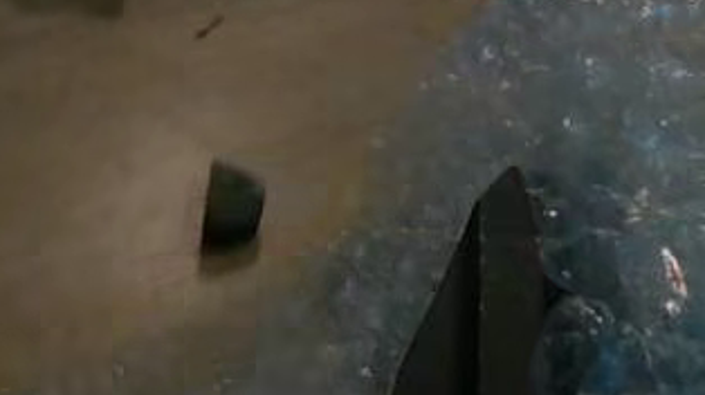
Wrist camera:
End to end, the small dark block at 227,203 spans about 2.5 cm.
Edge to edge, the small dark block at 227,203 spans 1.8 cm.
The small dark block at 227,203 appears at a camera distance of 28.5 cm.
